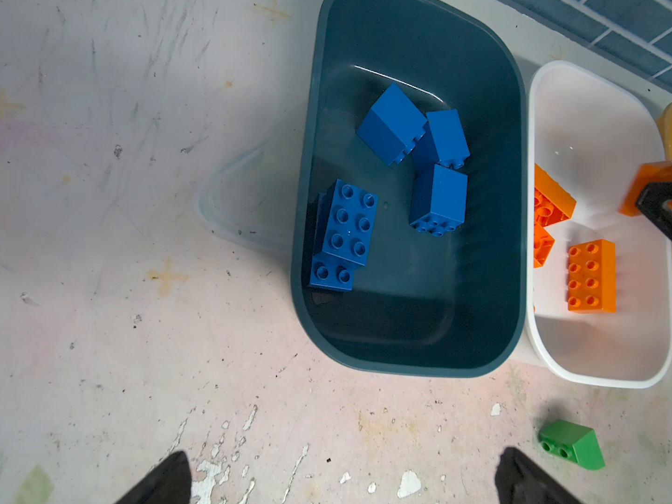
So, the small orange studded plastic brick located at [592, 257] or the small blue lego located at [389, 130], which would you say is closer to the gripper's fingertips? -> the small blue lego
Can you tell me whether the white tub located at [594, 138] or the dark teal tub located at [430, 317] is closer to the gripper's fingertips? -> the dark teal tub
